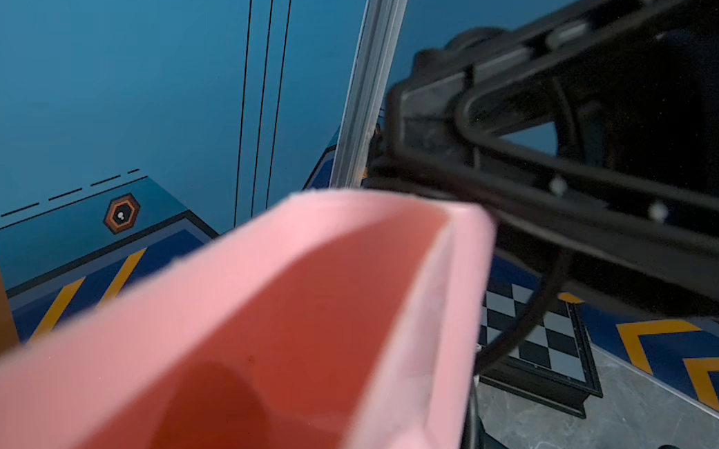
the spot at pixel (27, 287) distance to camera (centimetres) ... 41.6
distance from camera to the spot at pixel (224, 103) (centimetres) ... 56.2
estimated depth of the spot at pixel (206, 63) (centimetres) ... 51.1
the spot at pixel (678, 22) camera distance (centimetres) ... 9.9
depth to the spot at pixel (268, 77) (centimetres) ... 61.2
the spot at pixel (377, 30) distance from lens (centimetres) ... 74.7
